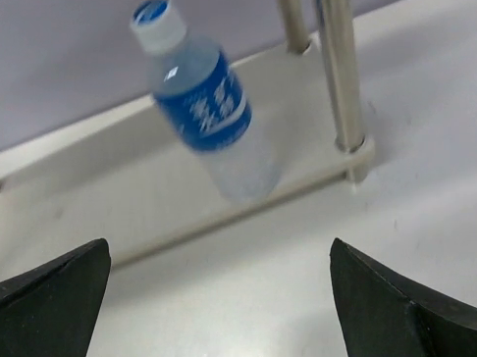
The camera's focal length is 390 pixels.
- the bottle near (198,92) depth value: 10.3 inches
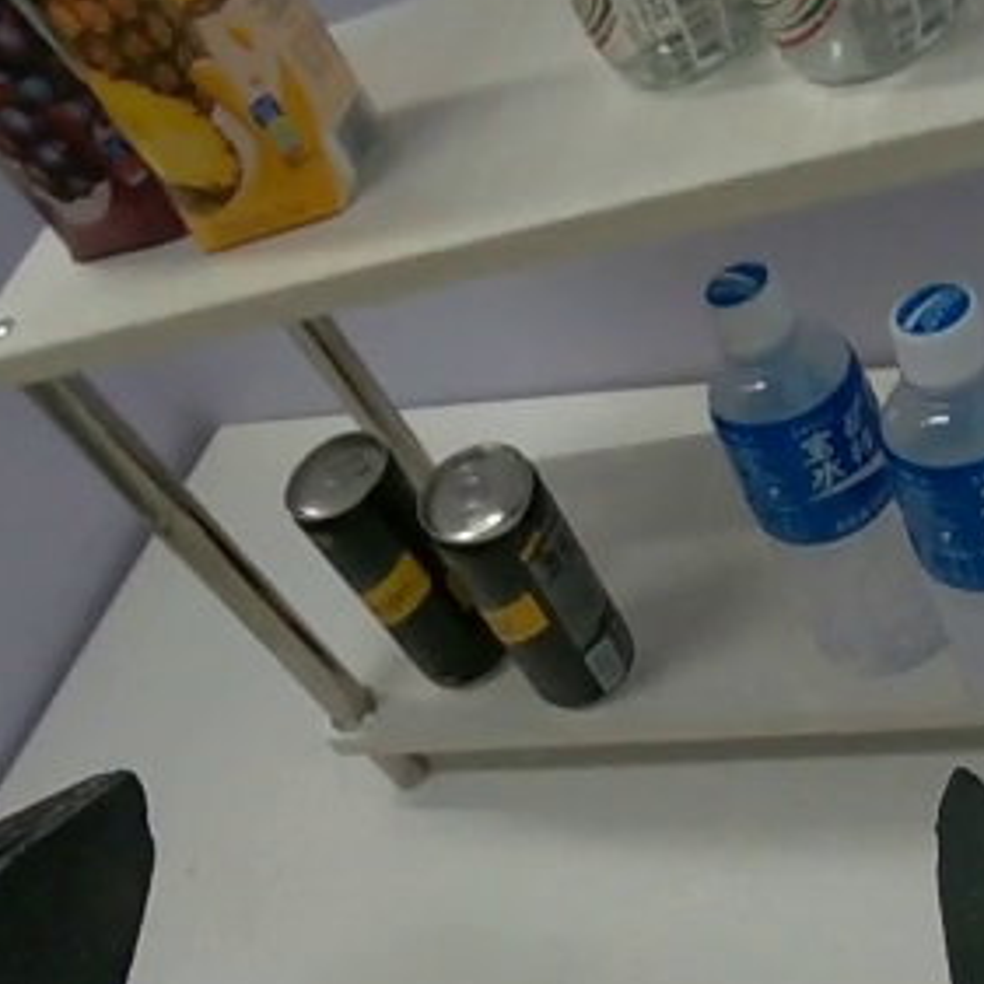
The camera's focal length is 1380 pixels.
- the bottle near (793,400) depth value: 20.4 inches
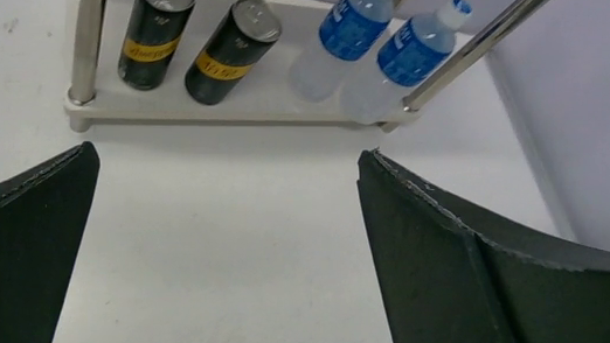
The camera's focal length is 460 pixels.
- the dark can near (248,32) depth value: 17.4 inches
